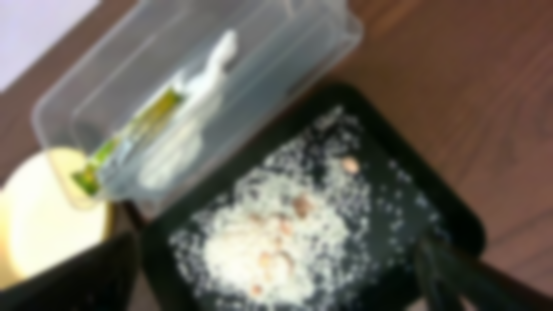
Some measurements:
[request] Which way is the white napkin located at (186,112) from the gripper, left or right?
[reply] Left.
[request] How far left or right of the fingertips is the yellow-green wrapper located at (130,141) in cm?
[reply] 13.3cm left.
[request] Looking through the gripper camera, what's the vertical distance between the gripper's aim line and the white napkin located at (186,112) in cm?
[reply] 0.8cm up.
